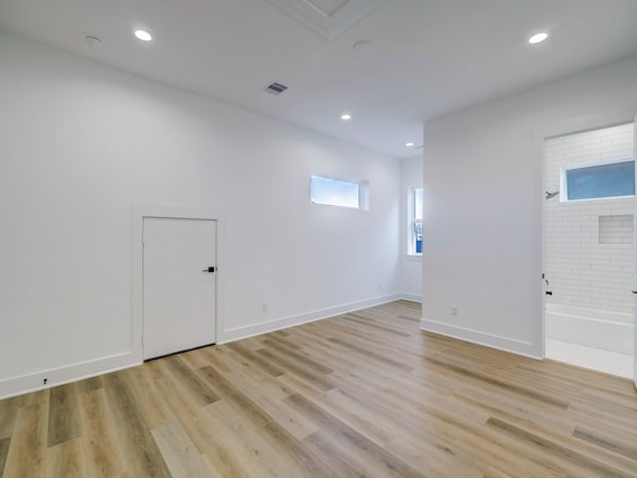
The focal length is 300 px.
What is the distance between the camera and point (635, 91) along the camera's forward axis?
303cm

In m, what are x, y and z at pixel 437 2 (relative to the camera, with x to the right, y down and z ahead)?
(0.88, -1.77, 2.28)

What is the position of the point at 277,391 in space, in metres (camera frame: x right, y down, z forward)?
(-0.38, 1.38, 2.70)

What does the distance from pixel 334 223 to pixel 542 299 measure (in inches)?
121

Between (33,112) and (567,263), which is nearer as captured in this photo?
(33,112)

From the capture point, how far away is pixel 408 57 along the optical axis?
298 centimetres

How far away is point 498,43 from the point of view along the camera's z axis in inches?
109

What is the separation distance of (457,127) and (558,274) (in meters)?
3.20

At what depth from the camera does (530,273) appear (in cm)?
362

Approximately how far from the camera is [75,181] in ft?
9.33

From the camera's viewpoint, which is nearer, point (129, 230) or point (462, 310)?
point (129, 230)

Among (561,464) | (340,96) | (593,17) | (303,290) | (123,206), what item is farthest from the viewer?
(303,290)

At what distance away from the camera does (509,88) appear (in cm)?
364

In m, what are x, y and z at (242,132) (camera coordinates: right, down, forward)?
(-1.07, -1.48, 4.12)

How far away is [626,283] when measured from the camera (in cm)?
460

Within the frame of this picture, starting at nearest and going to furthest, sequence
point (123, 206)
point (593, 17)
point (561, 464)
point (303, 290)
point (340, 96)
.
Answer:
point (561, 464), point (593, 17), point (123, 206), point (340, 96), point (303, 290)

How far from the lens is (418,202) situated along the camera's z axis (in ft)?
22.3

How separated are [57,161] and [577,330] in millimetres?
6484

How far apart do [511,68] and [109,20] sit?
150 inches

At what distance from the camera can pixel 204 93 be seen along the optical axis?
12.1 ft

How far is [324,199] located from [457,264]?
2.35 m

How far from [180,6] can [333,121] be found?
2665mm
